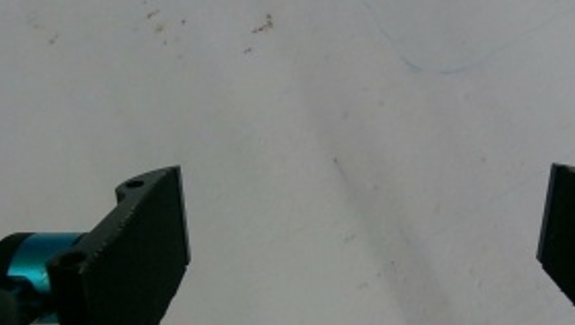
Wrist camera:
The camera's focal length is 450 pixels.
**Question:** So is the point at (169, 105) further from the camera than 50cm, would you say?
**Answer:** nope

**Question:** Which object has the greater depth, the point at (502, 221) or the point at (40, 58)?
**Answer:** the point at (40, 58)

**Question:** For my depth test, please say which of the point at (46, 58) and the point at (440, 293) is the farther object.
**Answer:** the point at (46, 58)

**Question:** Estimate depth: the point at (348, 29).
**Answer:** 26.6cm

